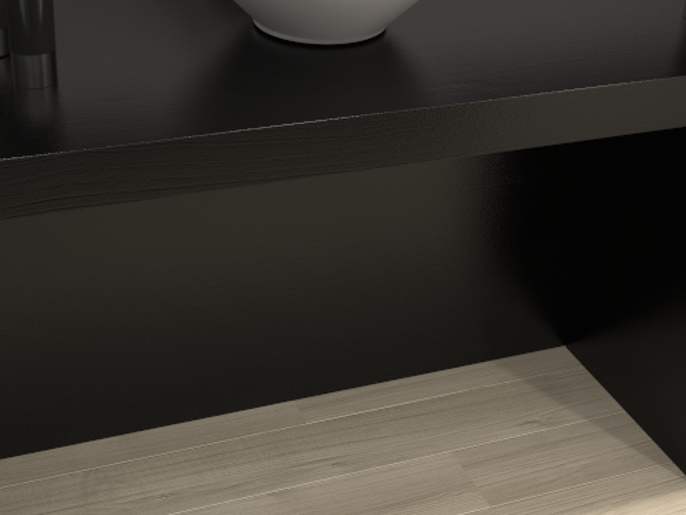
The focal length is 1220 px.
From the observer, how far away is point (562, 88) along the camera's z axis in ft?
5.68

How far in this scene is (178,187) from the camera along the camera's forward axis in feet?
5.15

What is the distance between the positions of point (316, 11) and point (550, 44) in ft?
1.29

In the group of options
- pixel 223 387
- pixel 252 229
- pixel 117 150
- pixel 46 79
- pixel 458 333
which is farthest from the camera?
pixel 458 333

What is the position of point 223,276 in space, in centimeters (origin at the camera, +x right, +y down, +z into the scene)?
(-22, 3, 225)

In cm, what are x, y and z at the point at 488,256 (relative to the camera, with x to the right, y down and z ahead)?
(29, 0, 247)

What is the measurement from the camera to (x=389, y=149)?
5.46 ft

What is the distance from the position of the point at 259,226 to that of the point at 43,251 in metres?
0.39

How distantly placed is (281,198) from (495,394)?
648 mm

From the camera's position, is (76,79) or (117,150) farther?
(76,79)

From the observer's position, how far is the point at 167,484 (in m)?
2.24

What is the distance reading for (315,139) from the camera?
1.61 meters

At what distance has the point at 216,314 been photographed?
7.49 feet

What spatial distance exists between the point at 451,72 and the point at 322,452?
0.87 metres

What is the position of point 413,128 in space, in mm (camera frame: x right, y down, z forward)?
(96, -176, 1661)

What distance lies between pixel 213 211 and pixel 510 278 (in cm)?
68

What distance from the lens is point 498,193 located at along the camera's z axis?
2393mm

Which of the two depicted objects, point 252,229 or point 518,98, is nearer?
point 518,98

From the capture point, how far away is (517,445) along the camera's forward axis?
2.38 metres

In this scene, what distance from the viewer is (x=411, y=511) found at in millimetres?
2209

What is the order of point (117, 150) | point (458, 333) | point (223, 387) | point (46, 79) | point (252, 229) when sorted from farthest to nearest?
point (458, 333)
point (223, 387)
point (252, 229)
point (46, 79)
point (117, 150)

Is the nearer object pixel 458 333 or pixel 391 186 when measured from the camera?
pixel 391 186

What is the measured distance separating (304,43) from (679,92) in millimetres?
565
